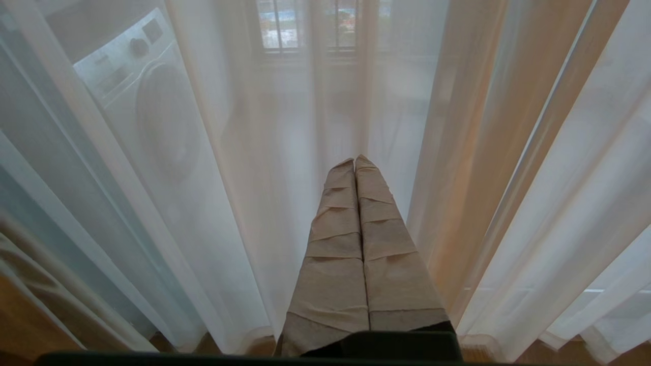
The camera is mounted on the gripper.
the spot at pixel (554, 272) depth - 0.710 metres
